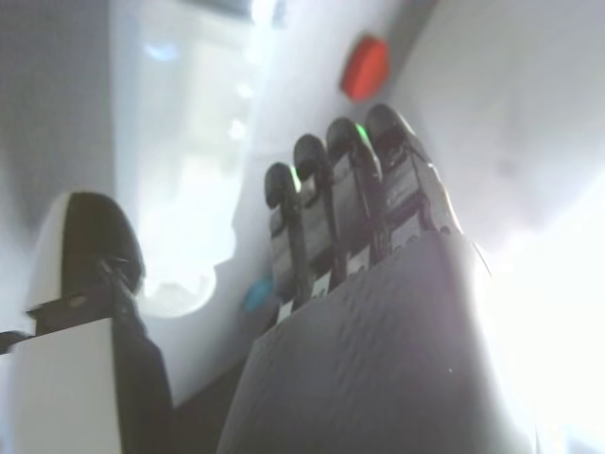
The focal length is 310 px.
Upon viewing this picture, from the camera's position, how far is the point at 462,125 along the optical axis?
362mm

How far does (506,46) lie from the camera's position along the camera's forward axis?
12.96 inches

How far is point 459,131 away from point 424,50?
112mm

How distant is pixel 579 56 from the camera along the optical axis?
0.294m

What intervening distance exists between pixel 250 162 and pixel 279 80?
7.2 centimetres

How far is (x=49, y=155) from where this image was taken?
0.156m

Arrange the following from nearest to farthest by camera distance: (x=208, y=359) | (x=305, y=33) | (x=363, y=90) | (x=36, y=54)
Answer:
(x=36, y=54) → (x=305, y=33) → (x=363, y=90) → (x=208, y=359)

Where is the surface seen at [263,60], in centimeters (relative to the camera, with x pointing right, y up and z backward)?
(-4.0, 12.4, -21.7)

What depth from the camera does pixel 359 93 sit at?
329 millimetres

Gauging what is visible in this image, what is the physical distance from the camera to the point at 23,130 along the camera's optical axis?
141 millimetres

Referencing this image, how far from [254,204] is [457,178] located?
246 millimetres

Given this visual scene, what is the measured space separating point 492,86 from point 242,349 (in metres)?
0.624

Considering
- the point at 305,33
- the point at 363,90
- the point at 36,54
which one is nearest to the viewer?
the point at 36,54

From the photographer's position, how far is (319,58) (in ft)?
0.865

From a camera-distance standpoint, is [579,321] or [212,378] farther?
[212,378]

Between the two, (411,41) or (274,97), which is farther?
(411,41)

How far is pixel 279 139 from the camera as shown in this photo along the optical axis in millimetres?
284

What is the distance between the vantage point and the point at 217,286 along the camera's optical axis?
1.245ft

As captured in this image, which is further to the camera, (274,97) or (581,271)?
(581,271)

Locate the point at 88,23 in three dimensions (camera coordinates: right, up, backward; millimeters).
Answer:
(-102, 93, -131)

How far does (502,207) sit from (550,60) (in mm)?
158

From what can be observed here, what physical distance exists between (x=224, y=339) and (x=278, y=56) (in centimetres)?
44.8

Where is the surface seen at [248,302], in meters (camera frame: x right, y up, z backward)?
(-0.114, -0.105, -0.484)
